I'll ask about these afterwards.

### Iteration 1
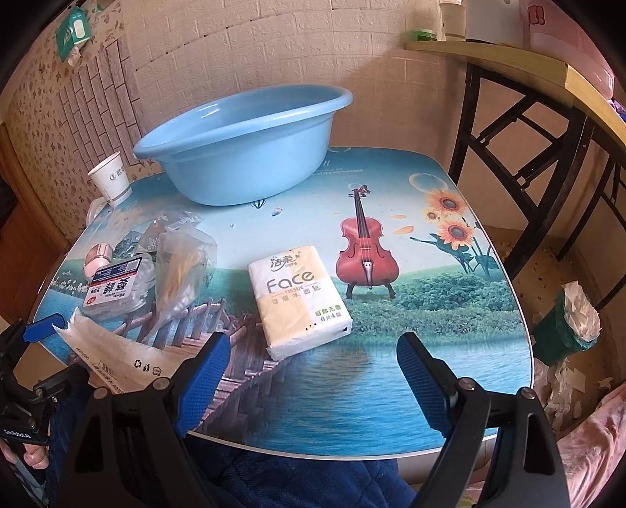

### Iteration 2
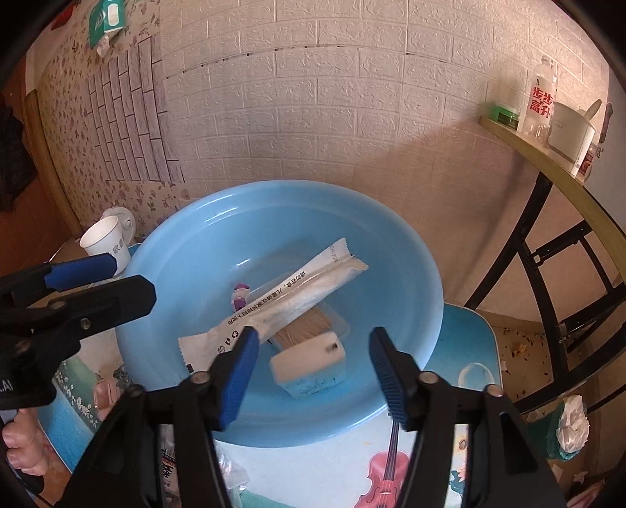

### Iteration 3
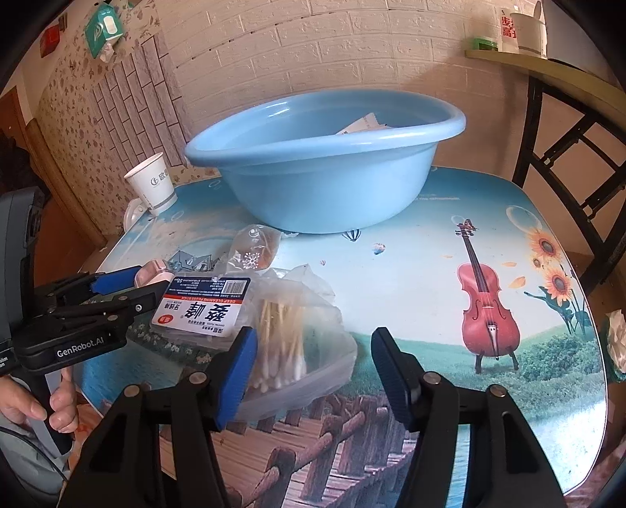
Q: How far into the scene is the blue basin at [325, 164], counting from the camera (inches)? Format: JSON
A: {"result_in": 4.9}
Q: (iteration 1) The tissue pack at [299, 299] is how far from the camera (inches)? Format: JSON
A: {"result_in": 5.2}
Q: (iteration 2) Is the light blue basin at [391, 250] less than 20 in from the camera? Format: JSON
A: {"result": true}
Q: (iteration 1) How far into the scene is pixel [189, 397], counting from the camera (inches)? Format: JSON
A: {"result_in": 2.6}
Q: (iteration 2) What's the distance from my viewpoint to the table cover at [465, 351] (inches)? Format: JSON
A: {"result_in": 8.4}
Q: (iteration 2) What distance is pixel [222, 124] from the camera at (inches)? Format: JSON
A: {"result_in": 22.1}
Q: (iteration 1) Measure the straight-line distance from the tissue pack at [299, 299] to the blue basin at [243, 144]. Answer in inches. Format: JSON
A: {"result_in": 5.0}
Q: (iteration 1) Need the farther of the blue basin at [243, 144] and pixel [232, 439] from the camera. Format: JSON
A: {"result": "blue basin at [243, 144]"}
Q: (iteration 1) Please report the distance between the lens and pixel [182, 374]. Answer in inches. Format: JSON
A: {"result_in": 2.9}
